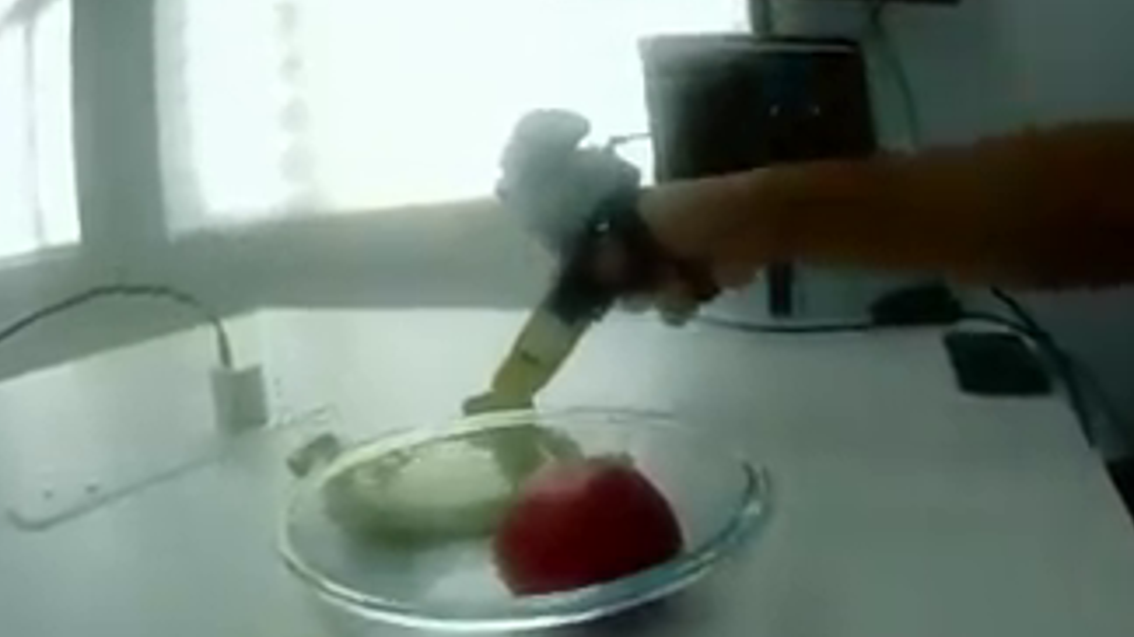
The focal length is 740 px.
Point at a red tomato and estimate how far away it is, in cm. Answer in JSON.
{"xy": [589, 519], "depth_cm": 25.6}
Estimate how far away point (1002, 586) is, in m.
0.255
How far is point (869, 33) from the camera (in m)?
1.092
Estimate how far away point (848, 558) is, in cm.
30.2
